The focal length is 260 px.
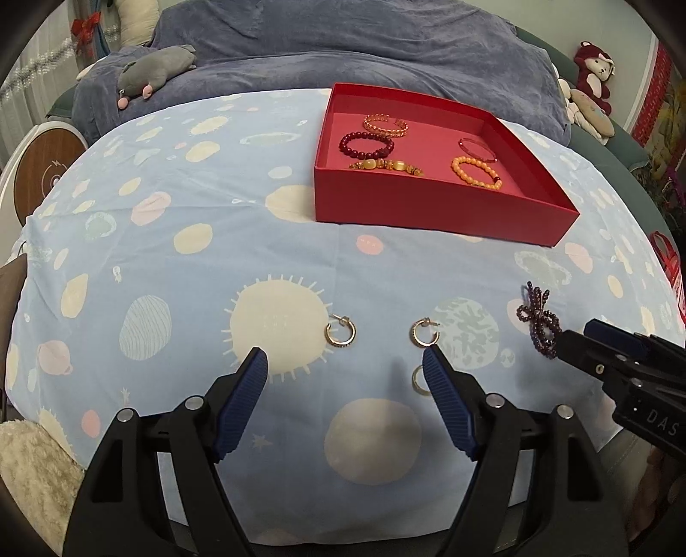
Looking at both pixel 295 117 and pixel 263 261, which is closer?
pixel 263 261

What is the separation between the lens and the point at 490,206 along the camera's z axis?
17.3 cm

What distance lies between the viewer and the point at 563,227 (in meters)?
0.18

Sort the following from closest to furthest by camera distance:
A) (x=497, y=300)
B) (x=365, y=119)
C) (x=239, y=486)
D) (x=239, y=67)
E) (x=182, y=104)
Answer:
1. (x=239, y=486)
2. (x=497, y=300)
3. (x=365, y=119)
4. (x=182, y=104)
5. (x=239, y=67)

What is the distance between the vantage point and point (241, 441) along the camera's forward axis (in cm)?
11.1

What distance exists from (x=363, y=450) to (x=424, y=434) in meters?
0.03

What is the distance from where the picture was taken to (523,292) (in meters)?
0.18

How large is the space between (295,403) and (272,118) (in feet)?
1.17

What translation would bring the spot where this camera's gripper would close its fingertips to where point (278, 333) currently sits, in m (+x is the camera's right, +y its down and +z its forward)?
(-0.037, -0.003, 0.017)

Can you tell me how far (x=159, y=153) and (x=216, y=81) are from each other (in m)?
0.68

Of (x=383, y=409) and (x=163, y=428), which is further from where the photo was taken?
(x=383, y=409)

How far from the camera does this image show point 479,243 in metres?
0.20

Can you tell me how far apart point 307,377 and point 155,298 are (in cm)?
12.0

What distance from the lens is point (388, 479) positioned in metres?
0.10

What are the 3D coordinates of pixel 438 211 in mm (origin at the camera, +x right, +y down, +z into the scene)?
(70, -50, 183)

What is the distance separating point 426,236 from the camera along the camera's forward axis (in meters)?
0.20

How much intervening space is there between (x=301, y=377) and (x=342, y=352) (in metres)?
0.03

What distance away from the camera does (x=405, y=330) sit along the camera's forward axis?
15.4 cm

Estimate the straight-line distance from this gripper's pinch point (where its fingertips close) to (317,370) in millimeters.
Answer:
22

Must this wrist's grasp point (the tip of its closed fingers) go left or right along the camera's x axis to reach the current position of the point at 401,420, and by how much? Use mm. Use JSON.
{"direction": "right", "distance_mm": 31}

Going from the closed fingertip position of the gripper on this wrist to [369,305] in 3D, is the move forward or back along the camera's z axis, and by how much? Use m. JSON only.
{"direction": "forward", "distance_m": 0.031}

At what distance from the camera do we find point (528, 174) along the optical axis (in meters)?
0.24

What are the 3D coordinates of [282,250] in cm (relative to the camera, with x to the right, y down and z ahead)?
(-4.3, -1.9, 18.1)

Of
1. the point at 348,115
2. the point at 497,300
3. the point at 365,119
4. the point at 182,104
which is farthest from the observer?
the point at 182,104

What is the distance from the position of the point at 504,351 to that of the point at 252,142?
0.33 m

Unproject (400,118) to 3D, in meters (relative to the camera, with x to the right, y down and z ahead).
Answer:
(0.084, -0.234, 0.330)
